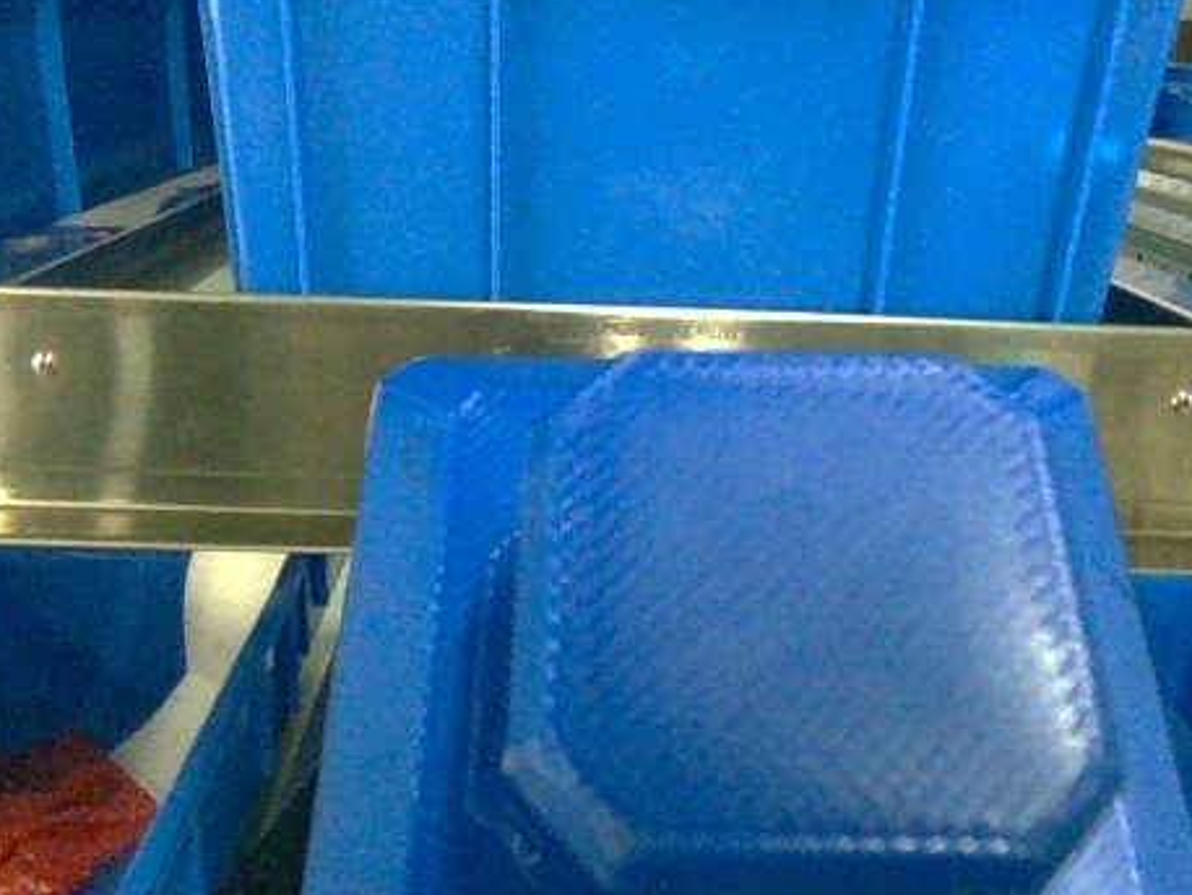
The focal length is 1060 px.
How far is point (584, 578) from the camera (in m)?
0.071
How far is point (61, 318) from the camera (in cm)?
32.8
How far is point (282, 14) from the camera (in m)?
0.321
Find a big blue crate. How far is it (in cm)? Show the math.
Location: (558, 61)
Edges: (209, 48), (1156, 81)
Apparent size = √((1156 - 209)² + (81 - 48)²) = 948 px
True size ≈ 30.8 cm
Distance = focal length × true size / apparent size = 1060 × 30.8 / 948 = 34.4 cm
